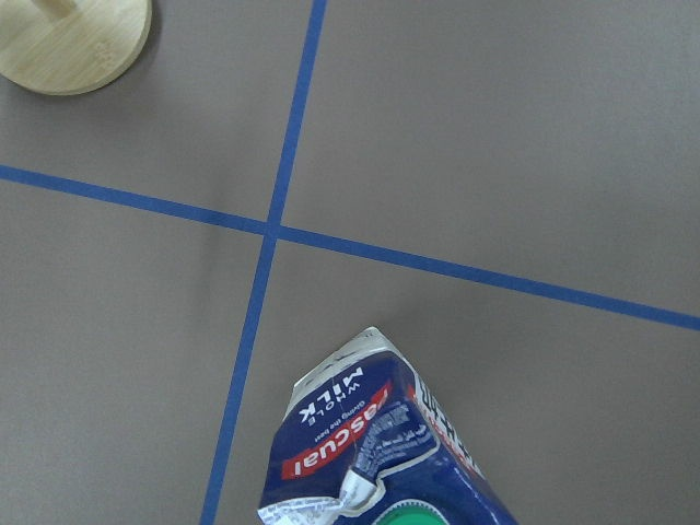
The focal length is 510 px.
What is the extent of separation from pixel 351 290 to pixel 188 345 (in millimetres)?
124

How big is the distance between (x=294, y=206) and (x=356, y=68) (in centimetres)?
11.2

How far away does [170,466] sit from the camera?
364 mm

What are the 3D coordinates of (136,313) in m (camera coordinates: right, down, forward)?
(-0.154, 0.035, 0.367)

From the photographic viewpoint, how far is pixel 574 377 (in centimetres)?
37.5

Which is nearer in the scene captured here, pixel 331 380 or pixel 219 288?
pixel 331 380

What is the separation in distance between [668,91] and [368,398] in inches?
13.52

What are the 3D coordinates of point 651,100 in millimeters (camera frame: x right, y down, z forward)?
(227, -125, 382)

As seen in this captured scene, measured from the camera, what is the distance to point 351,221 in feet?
1.225

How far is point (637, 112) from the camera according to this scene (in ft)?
1.253

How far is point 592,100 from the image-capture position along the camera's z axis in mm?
381

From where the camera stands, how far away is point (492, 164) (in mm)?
378

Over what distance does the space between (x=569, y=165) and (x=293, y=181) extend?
0.205 metres

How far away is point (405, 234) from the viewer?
1.227 feet

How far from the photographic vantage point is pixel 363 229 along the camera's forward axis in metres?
0.373

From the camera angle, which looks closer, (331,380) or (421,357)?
(331,380)

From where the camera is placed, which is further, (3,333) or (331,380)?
(3,333)

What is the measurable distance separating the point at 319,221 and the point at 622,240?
0.741 feet

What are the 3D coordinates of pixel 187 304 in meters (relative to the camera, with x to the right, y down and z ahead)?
(-0.118, 0.028, 0.368)

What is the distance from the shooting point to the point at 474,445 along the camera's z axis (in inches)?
14.63

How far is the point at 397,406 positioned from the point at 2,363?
0.329m
